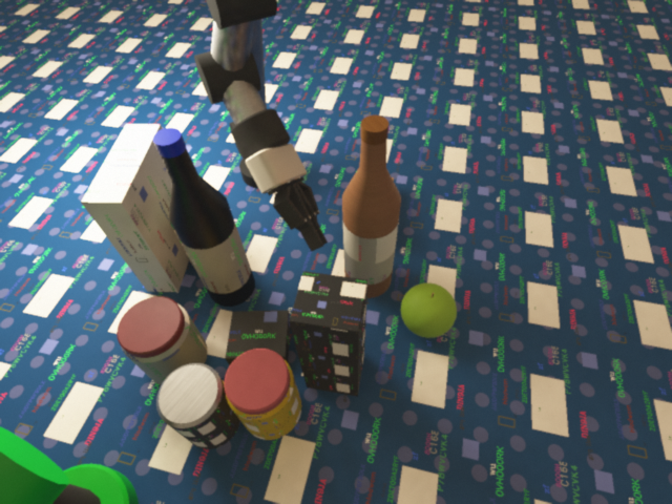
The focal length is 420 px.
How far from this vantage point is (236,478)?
1.703ft

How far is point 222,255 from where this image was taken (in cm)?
56.8

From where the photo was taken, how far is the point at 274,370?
0.479 meters

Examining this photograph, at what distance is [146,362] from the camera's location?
1.703ft

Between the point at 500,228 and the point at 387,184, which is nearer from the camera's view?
the point at 387,184

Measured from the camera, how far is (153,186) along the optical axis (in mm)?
598

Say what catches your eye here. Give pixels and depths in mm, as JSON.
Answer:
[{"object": "jar", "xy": [263, 393], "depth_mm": 464}, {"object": "bottle", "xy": [205, 225], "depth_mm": 518}, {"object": "can", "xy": [197, 406], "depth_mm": 464}, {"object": "box", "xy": [139, 209], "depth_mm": 560}]

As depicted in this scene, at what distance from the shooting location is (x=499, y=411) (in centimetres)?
55.6

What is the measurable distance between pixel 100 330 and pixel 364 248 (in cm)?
43.2

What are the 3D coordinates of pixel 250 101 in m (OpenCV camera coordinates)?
(-0.115, -0.203, 0.564)

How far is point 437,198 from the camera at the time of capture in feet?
2.599

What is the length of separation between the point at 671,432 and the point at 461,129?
0.644m

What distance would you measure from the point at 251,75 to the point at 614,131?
780 millimetres

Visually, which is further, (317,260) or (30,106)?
(30,106)

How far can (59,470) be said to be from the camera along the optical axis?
0.391m

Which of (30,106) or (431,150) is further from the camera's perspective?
(30,106)

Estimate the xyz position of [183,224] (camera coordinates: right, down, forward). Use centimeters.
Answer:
(-18.8, -3.4, 51.5)

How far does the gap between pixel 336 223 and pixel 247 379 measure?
366 millimetres
